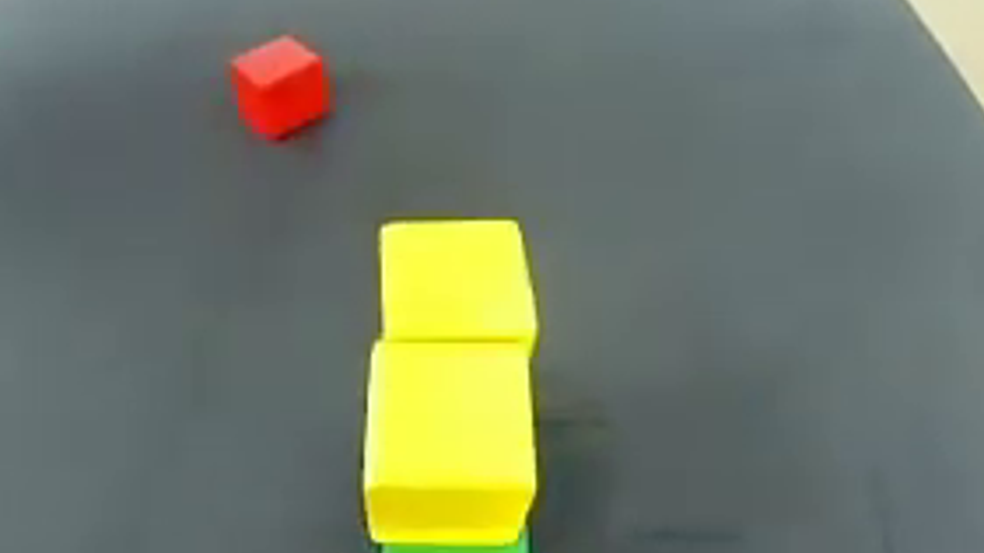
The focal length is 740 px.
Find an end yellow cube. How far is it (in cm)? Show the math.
Position in the image: (453, 274)
Opposite edges: (383, 287), (530, 287)
Size in the image = 530 - 383 = 147 px
True size ~ 3.0 cm
Depth = focal length * true size / size in the image = 740 * 3.0 / 147 = 15.1 cm
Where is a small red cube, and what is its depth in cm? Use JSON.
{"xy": [281, 82], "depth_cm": 27.8}
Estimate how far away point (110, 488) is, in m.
0.212
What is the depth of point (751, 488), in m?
0.228
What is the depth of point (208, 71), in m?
0.322
